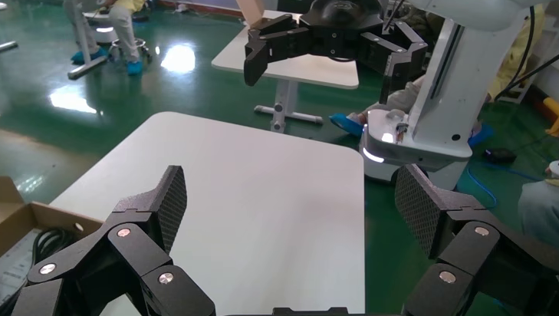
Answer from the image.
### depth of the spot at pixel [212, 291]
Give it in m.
0.51

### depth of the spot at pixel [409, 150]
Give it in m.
1.86

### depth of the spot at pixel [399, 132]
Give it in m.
1.95

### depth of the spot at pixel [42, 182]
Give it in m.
1.71

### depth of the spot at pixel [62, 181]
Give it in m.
1.74

